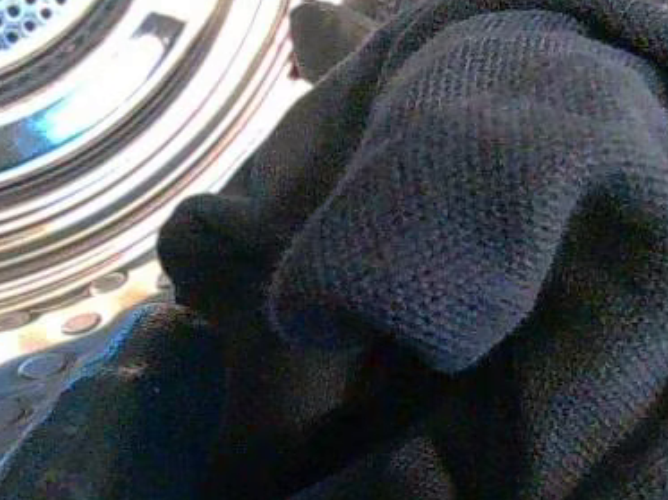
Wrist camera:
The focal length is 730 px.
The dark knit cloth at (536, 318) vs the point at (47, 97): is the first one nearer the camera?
Yes
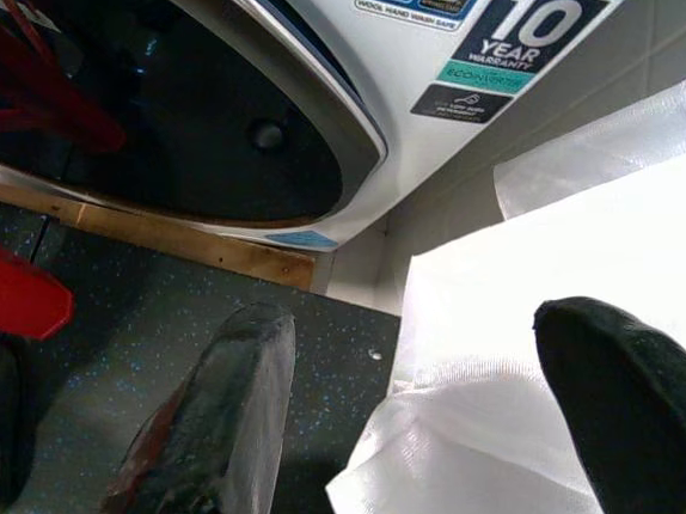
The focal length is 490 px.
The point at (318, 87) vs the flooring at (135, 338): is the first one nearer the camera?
Yes
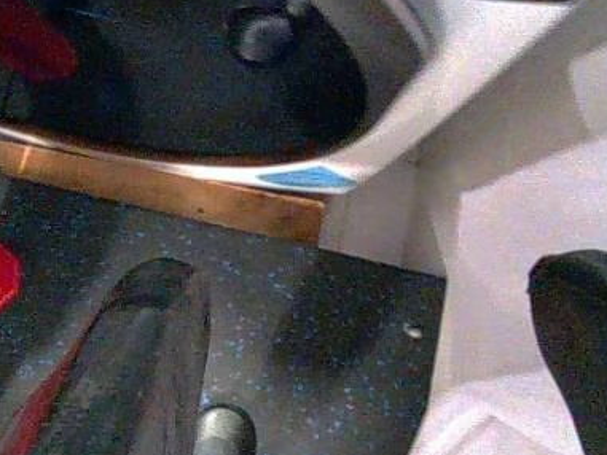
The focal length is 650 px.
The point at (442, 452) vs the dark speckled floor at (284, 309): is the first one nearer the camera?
Yes
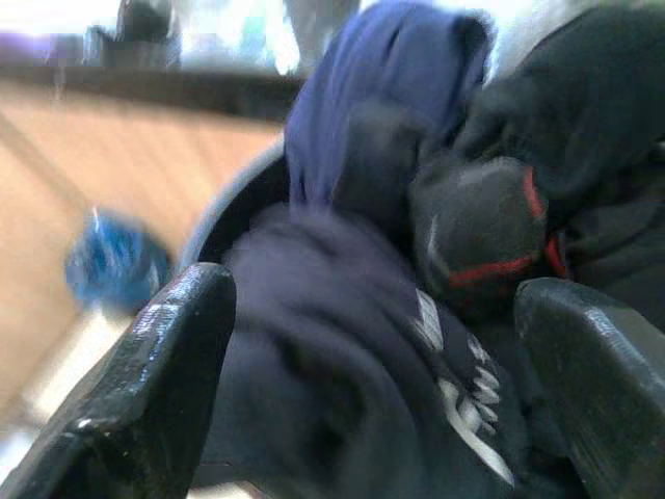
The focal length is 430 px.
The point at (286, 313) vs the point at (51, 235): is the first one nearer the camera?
Yes
